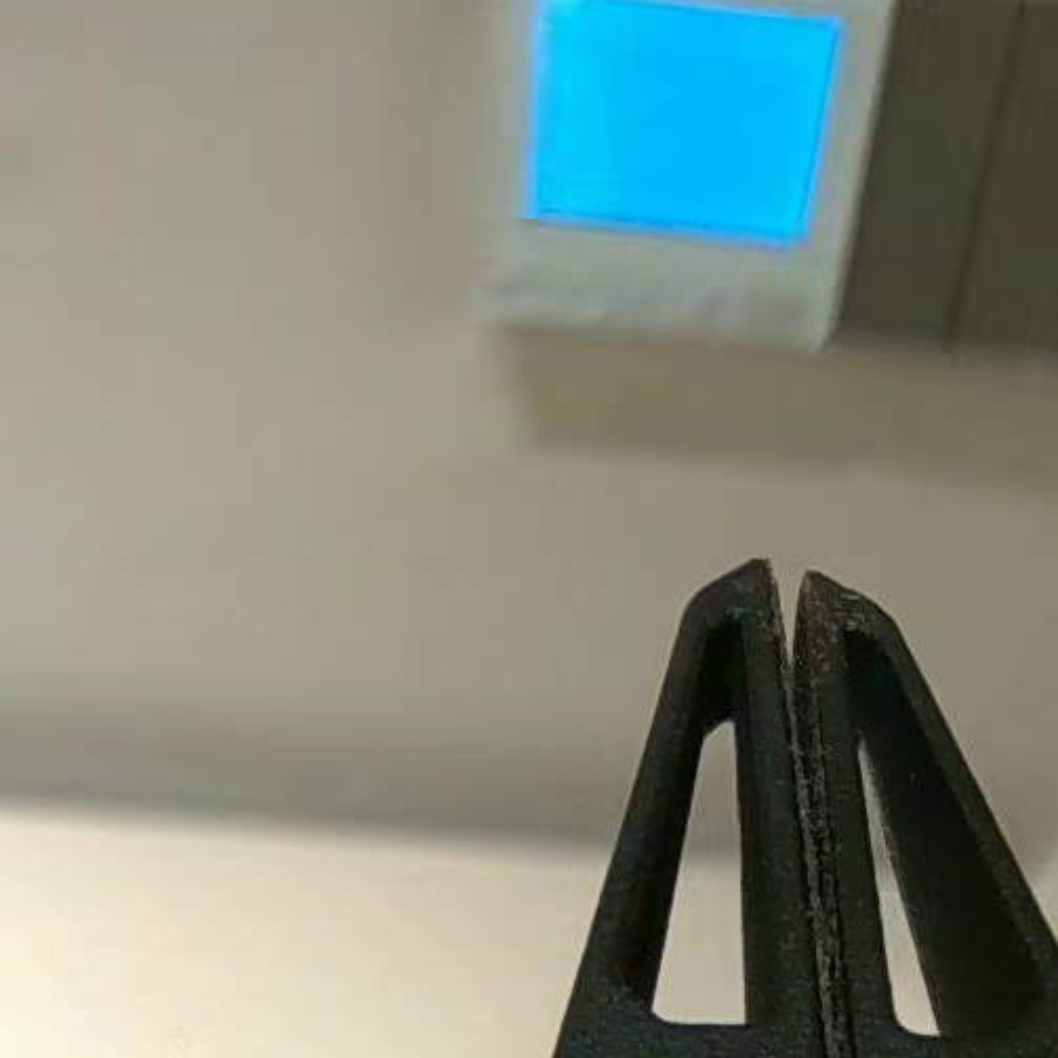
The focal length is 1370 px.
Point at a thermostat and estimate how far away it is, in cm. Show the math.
Pixel: (697, 47)
Edges: (503, 115), (866, 163)
Span in the image = √((866 - 503)² + (163 - 115)²) = 366 px
Physical span ≈ 8.3 cm
Distance = focal length · physical span / span in the image = 1370 · 8.3 / 366 = 31.1 cm
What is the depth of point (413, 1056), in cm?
37.3
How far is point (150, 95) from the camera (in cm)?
32.5
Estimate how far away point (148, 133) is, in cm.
33.0
